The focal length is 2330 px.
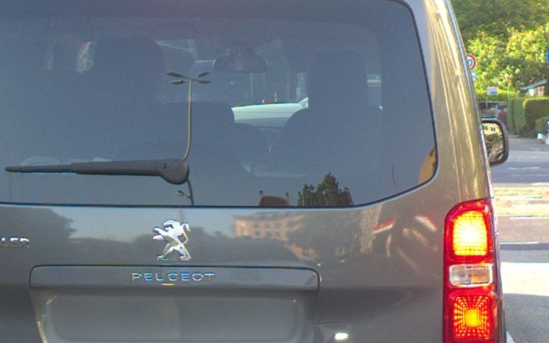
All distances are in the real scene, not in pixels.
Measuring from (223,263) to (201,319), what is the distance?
162 millimetres

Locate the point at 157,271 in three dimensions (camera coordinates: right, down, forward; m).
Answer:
(-0.31, 0.27, 6.25)

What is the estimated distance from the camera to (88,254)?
6.25 metres

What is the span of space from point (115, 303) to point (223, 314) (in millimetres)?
295

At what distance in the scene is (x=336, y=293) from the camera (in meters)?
6.27

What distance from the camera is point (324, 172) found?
6162 mm

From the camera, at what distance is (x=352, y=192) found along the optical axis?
20.6ft

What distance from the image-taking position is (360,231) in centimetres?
626

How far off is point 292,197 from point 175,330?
0.48 meters

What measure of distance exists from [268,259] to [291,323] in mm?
193

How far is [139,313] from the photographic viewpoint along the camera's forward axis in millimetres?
6320

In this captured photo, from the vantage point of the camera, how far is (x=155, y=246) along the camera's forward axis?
6.27 metres

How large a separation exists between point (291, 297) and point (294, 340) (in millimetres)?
129

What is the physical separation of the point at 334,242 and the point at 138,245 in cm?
53

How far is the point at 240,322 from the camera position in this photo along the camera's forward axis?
6.31m

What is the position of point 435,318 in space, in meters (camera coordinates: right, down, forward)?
(0.44, 0.40, 6.29)

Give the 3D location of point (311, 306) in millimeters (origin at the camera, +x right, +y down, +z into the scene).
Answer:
(100, 363, 6302)

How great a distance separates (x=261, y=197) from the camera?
635 centimetres
